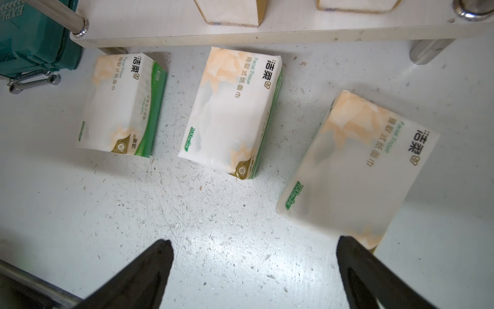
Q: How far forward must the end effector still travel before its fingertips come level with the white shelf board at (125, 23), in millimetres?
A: The white shelf board at (125, 23): 224 mm.
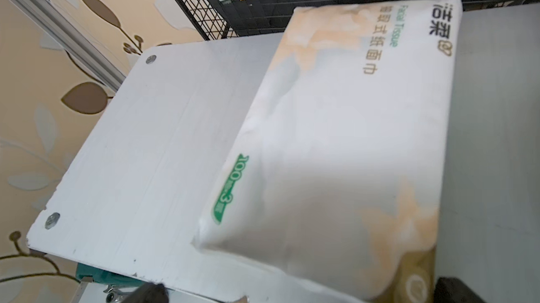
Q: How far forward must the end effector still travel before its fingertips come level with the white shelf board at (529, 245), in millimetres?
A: The white shelf board at (529, 245): 30 mm.
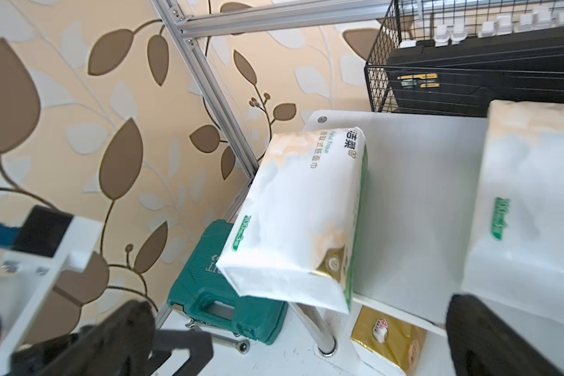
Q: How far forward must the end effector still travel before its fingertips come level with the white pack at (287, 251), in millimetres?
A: The white pack at (287, 251): 86 mm.
